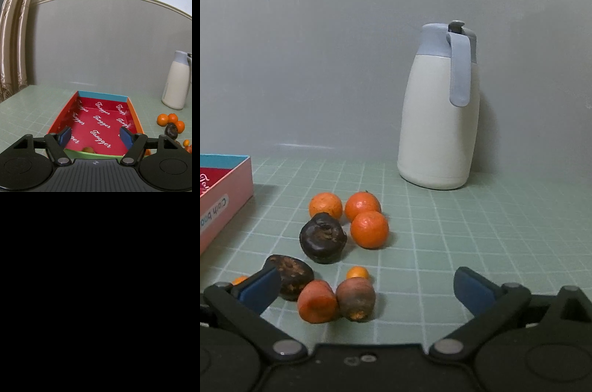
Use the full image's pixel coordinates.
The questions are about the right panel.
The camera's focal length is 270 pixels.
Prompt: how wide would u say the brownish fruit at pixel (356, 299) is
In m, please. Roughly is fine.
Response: Approx. 0.03 m

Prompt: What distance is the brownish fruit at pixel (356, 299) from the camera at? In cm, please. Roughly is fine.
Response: Approx. 19 cm

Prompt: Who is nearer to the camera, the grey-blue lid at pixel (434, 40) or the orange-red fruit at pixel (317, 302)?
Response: The orange-red fruit

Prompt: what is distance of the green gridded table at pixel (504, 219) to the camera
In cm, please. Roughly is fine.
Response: Approx. 36 cm

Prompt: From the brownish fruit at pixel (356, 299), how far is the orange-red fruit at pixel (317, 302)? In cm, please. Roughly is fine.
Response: Approx. 3 cm

